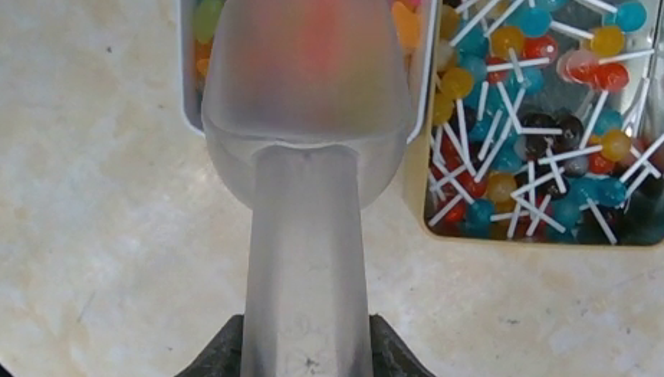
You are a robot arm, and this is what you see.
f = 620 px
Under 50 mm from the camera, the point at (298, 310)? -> nope
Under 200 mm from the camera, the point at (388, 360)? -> yep
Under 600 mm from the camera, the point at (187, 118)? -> yep
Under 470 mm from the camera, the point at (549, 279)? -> yep
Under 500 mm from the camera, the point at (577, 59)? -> yep
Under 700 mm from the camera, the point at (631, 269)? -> yep
